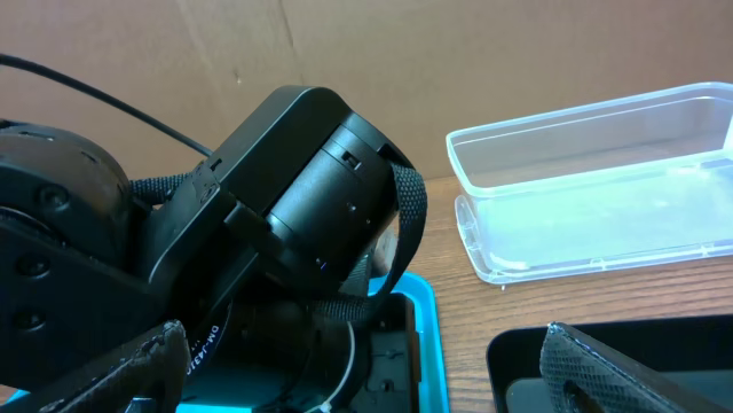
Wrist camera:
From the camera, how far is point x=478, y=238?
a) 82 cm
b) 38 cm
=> b
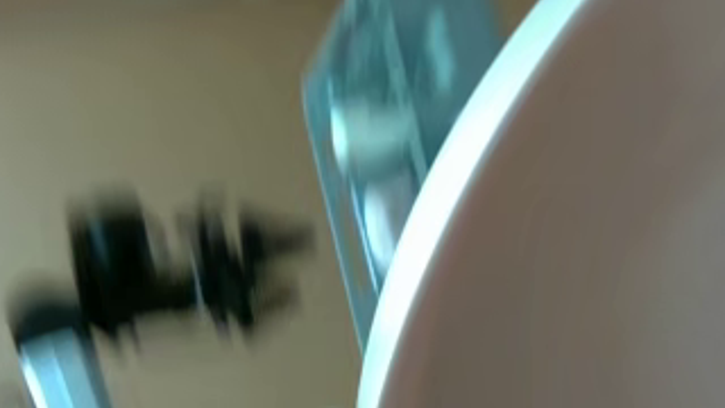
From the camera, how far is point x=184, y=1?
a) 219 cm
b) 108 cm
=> b
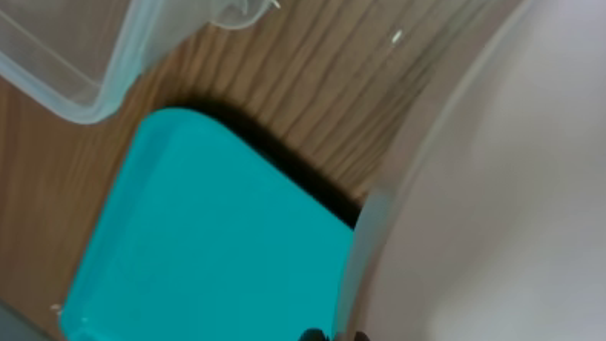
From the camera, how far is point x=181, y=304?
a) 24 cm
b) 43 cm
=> b
